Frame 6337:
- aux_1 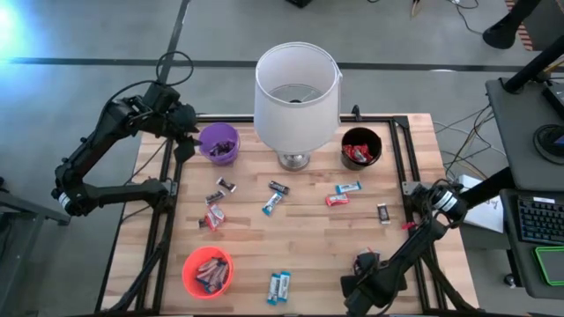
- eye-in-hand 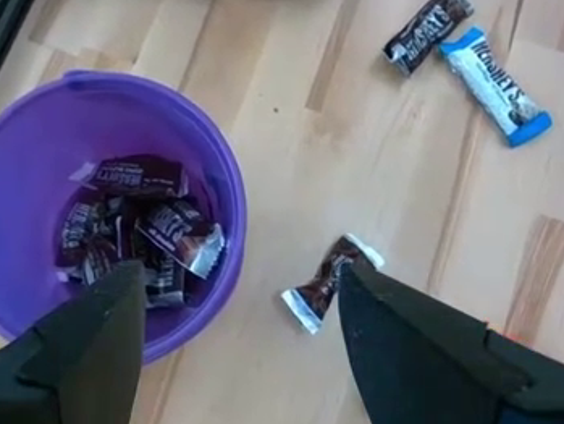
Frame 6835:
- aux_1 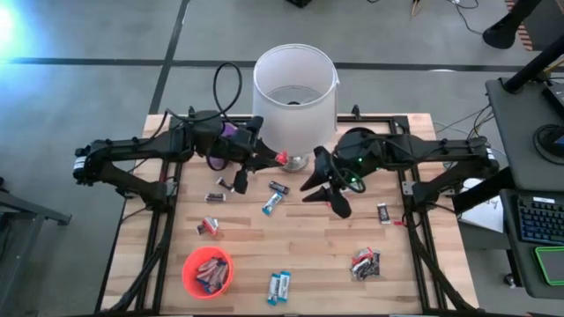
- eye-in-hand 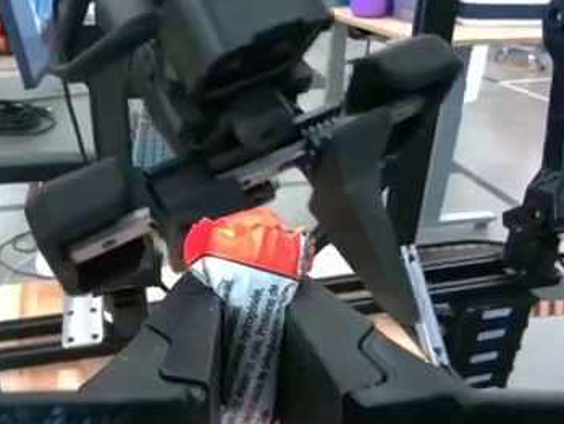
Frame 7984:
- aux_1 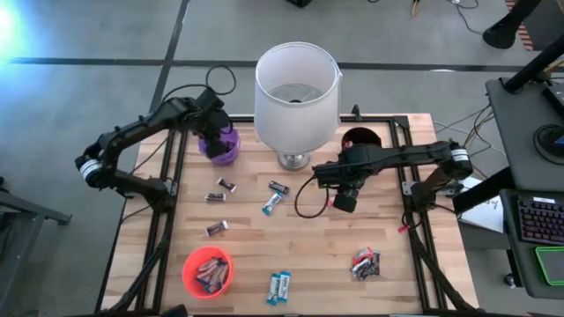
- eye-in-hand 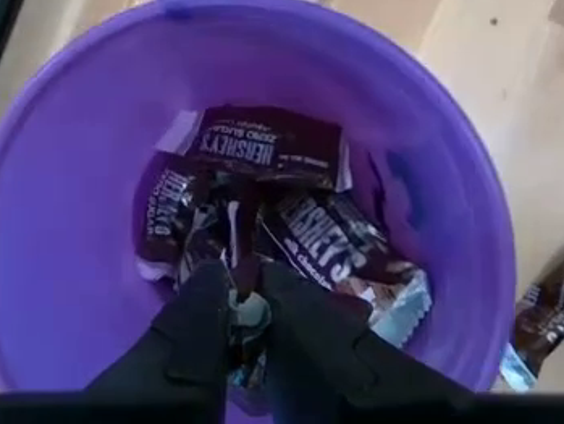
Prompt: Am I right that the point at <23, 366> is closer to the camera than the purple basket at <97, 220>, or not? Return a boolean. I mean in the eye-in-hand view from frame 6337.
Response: true

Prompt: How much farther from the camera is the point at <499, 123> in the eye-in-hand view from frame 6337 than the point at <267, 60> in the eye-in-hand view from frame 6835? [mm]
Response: 219 mm

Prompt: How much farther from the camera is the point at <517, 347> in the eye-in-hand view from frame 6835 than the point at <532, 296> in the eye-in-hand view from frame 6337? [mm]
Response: 482 mm

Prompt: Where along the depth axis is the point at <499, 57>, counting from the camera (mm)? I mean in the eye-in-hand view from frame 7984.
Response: 246 mm

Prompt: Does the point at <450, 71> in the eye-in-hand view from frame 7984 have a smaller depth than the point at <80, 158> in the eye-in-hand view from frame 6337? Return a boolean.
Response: true

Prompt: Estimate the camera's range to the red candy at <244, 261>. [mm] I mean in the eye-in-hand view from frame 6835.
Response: 92 mm

